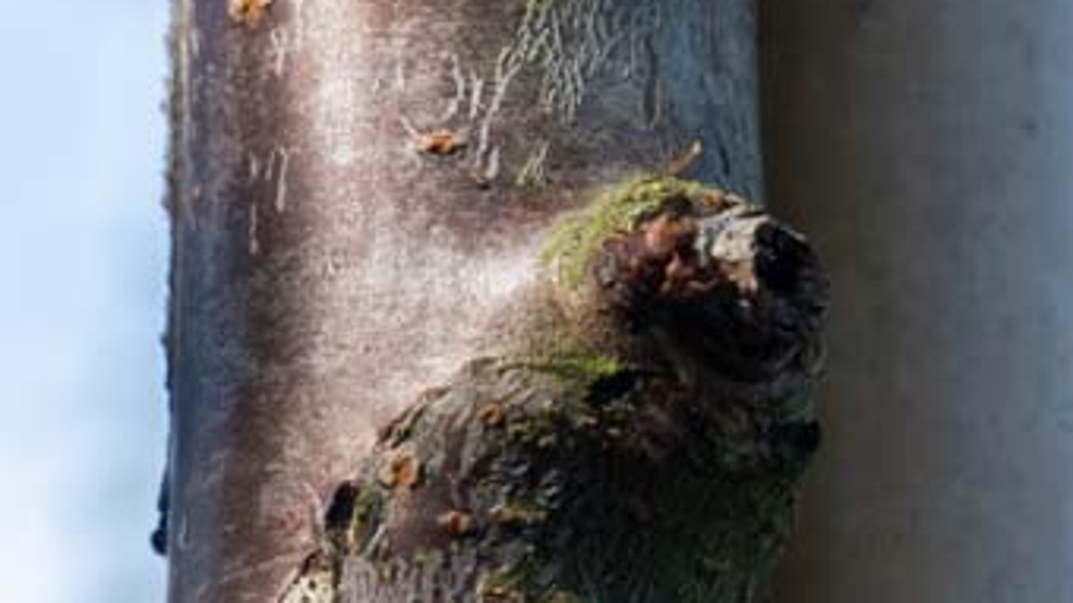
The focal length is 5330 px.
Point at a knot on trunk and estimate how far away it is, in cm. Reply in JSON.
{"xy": [689, 282], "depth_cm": 43.3}
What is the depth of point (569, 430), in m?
0.437
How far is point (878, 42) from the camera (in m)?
0.498
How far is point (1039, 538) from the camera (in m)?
0.489
